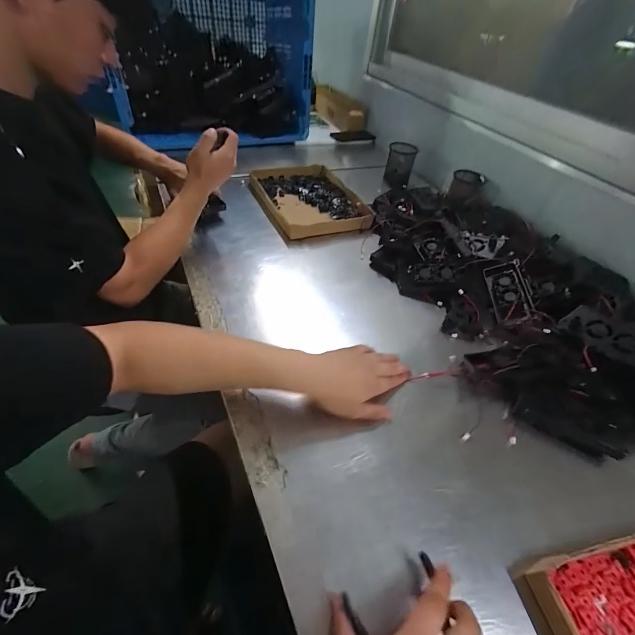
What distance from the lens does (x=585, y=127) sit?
71.0cm

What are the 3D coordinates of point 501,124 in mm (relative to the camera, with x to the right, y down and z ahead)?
(462, -486, 834)

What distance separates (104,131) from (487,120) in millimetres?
935

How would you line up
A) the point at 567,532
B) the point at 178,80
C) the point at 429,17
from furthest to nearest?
the point at 429,17 → the point at 178,80 → the point at 567,532

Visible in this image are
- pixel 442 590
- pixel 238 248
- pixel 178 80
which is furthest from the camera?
pixel 178 80

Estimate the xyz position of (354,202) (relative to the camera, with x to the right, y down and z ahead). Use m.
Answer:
(0.097, -0.302, 0.872)

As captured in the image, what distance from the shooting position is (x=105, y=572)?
48.7 cm

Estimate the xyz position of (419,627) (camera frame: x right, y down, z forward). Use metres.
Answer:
(0.084, 0.257, 0.275)

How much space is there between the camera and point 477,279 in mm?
701

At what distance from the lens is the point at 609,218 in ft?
2.396

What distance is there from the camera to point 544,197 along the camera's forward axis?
808 millimetres

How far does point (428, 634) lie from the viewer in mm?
269

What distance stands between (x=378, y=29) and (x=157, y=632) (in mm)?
1563

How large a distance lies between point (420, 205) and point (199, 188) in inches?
20.46

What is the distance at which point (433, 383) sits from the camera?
51.9 centimetres

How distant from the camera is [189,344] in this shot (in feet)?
1.340

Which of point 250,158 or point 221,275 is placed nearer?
point 221,275

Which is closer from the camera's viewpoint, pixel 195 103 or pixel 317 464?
pixel 317 464

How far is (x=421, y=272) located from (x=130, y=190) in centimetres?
243.4

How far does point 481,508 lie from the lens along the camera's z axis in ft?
1.325

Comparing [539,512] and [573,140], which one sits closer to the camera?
[539,512]

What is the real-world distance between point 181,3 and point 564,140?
118.9 centimetres

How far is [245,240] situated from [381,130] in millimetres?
800
